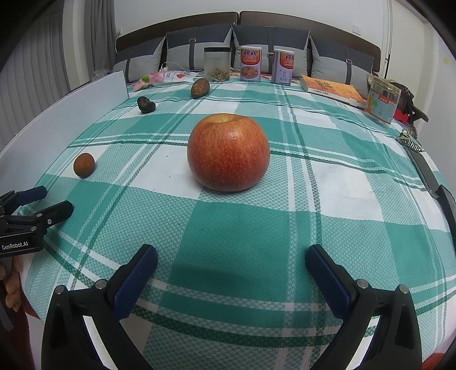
<question>A laser rangefinder at the camera fires one pulse that strikes both the brown fruit located at column 200, row 89 and the red apple located at column 228, row 154. Does the reflection off the brown fruit located at column 200, row 89 come back earlier?</question>
<answer>no</answer>
<question>Stretching a string straight from the camera to each, which of the red apple located at column 228, row 154 or the brown fruit located at column 200, row 89 needs less string?</question>
<answer>the red apple</answer>
